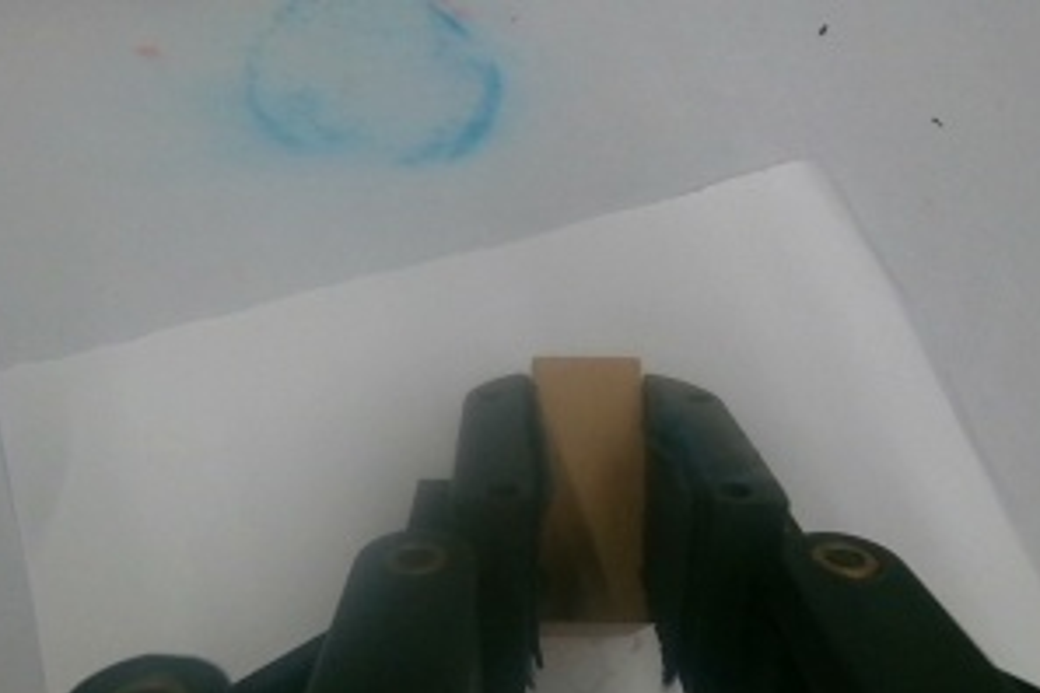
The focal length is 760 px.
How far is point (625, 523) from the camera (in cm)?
9.4
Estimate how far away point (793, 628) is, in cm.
6.7
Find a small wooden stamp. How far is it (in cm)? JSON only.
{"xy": [590, 509], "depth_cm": 9.5}
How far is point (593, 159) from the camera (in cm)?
14.4
